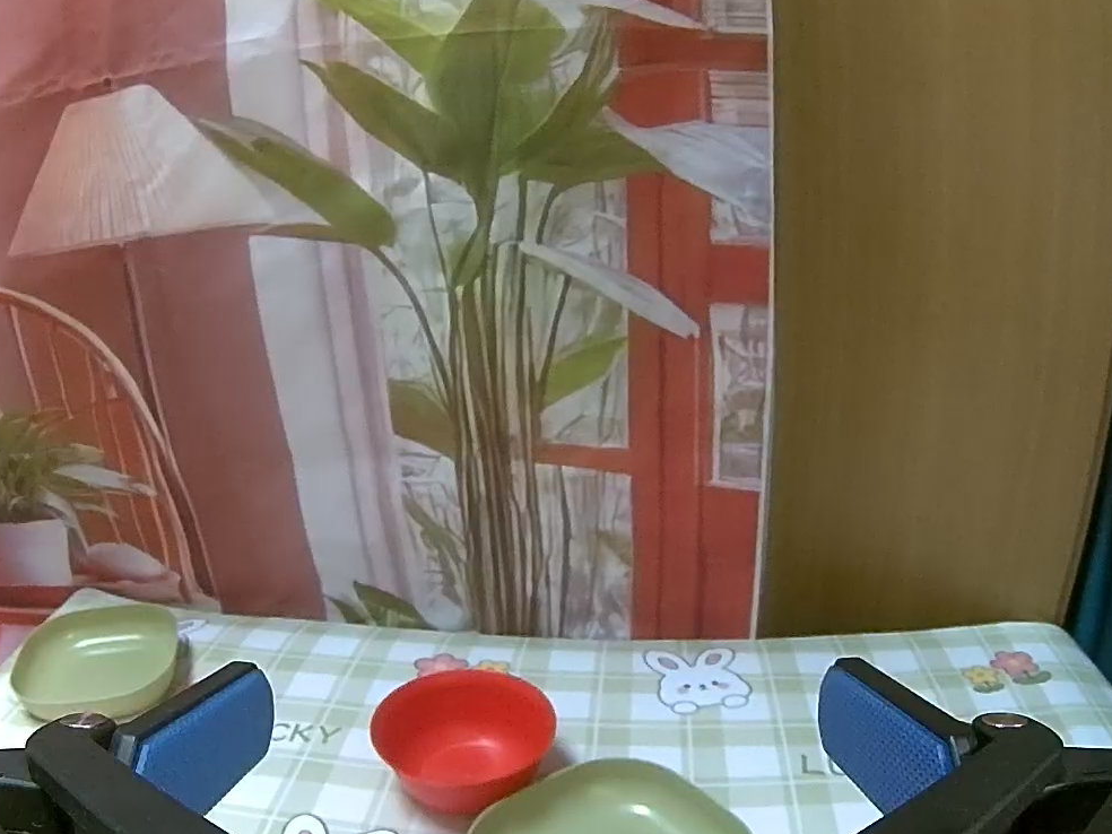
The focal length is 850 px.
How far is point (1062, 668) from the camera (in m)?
0.593
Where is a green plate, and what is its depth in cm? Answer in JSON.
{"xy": [606, 828], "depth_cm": 47.3}
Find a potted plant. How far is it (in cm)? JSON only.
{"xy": [9, 481], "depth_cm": 69.6}
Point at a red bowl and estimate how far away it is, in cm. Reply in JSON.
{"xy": [461, 737], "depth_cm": 55.1}
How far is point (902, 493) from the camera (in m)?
0.655
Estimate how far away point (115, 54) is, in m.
0.520
